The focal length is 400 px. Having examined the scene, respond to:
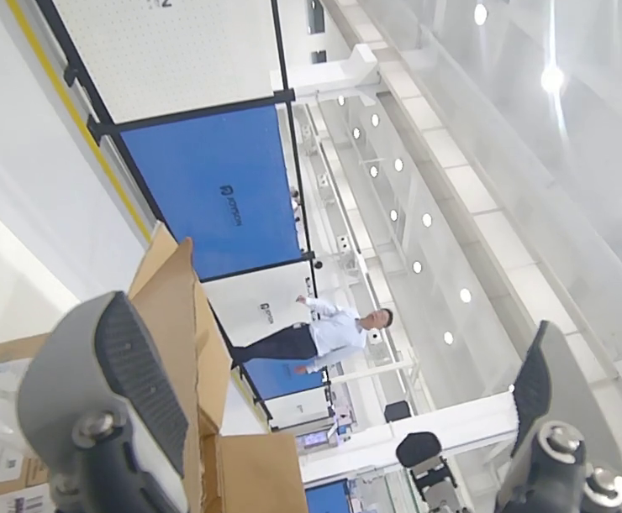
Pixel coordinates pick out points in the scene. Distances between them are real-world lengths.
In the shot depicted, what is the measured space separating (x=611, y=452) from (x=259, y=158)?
2.823 m

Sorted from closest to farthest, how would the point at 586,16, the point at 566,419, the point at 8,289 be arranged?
the point at 566,419 < the point at 8,289 < the point at 586,16

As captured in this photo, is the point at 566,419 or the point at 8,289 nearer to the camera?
the point at 566,419

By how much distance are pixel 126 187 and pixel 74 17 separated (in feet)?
3.277

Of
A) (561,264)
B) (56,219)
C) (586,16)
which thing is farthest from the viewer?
(561,264)

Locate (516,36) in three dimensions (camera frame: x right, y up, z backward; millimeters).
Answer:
(2709, 2932, -5399)

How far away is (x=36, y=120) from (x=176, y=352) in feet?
6.902

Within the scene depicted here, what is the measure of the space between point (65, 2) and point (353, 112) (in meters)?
7.284

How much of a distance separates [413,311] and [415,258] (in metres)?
1.055

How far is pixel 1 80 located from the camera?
1.677 m

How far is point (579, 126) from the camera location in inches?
185.64

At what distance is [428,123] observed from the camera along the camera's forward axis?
701.2 centimetres

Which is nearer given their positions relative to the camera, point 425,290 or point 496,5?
point 496,5

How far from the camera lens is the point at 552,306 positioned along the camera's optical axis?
503.2 cm

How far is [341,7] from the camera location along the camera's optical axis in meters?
8.466

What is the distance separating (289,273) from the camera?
3653mm

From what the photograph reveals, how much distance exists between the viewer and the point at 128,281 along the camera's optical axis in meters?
2.477

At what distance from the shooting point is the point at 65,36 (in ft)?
7.007

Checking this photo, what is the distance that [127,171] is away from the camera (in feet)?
9.240

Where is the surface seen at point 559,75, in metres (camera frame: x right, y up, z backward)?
(3.018, 2.222, -4.889)

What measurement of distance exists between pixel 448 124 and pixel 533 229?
2427 millimetres

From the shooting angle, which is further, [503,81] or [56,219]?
[503,81]

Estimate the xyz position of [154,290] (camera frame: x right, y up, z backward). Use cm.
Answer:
(-11.2, -2.4, -29.2)
